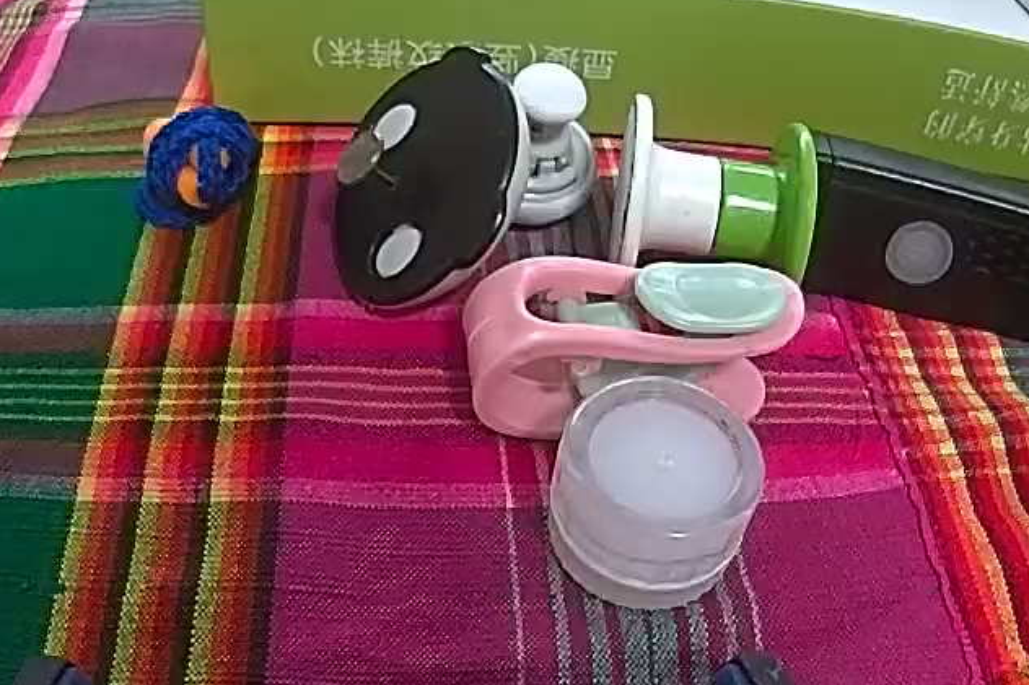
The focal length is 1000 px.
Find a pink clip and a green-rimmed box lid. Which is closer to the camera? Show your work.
Pink clip: pixel (526, 358), depth ≈ 13.7 cm
Green-rimmed box lid: pixel (779, 28), depth ≈ 17.8 cm
Comparison: 13.7 < 17.8
Closer to the camera: pink clip
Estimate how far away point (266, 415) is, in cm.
15.2
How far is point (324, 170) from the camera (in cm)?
19.3
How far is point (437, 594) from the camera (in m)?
0.132
